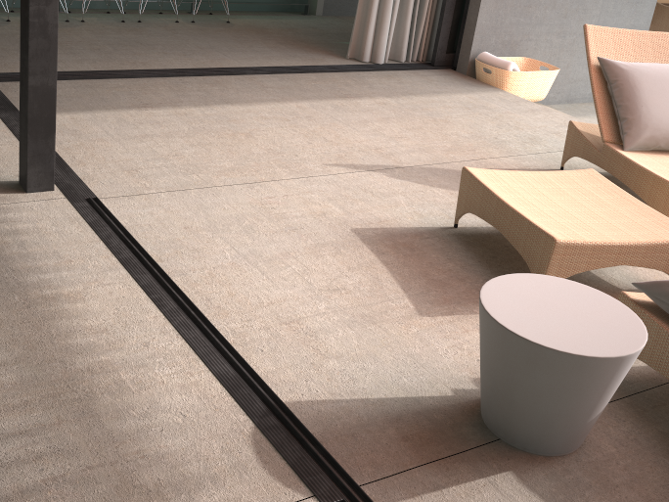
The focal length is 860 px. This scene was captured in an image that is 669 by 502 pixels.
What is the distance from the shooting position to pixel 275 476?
7.54ft

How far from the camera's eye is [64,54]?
19.2ft

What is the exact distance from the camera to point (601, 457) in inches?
104

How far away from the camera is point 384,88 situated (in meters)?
6.28

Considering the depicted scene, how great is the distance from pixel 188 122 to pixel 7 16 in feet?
9.05

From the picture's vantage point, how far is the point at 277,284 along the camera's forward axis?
10.8 ft

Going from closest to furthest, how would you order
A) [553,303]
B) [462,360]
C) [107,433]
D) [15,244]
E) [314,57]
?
[107,433]
[553,303]
[462,360]
[15,244]
[314,57]

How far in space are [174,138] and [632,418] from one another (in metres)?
2.80

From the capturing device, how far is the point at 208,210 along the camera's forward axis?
3.83 m

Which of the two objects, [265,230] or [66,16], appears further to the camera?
[66,16]

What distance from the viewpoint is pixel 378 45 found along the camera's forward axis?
22.4 feet

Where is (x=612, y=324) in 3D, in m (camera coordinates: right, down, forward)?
(0.79, 0.21, 2.54)

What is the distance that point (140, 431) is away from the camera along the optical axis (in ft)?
7.78

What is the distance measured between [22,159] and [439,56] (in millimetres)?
4240

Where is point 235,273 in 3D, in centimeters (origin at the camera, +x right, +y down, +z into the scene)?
(-38, 9, 333)

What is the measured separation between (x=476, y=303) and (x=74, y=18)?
4.95m

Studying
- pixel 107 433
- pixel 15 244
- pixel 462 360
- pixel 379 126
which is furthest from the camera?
pixel 379 126

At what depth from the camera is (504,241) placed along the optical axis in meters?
4.00

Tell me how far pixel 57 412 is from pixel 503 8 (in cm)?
559

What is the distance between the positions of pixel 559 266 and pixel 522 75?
147 inches

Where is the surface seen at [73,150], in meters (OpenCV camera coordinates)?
(-1.31, -0.51, 4.27)

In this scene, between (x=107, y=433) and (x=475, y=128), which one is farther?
(x=475, y=128)

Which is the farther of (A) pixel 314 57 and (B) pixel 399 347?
(A) pixel 314 57
